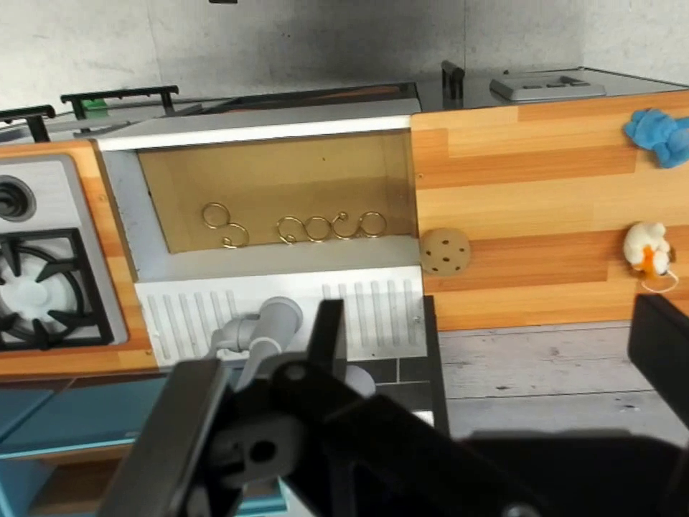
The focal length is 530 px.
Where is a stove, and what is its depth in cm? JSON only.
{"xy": [29, 289], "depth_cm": 58.1}
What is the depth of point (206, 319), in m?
0.62
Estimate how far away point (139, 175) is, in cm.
63.8
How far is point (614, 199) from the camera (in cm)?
53.9
